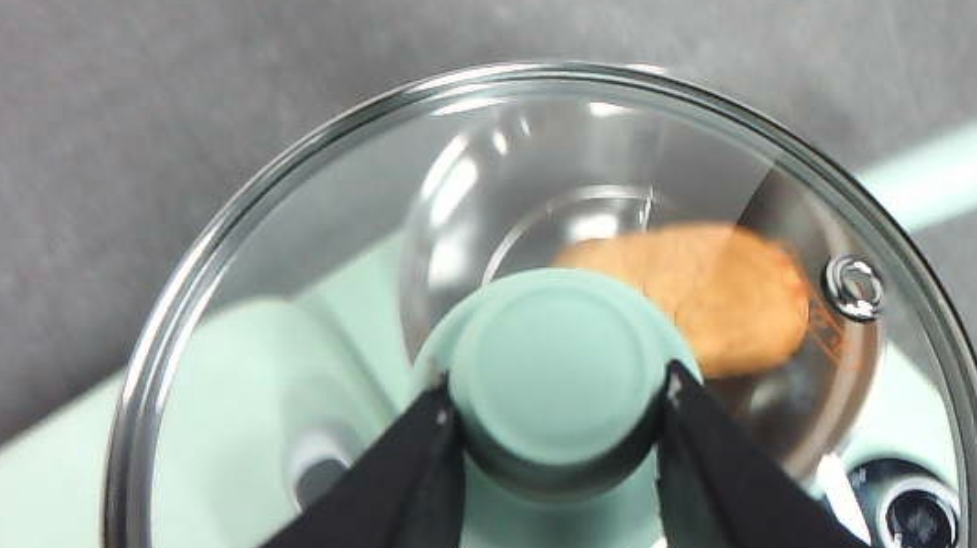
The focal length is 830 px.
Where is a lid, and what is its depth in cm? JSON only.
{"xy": [459, 222], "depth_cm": 18.2}
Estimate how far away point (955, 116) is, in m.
0.455
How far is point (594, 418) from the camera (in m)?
0.108
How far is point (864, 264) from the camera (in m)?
0.167
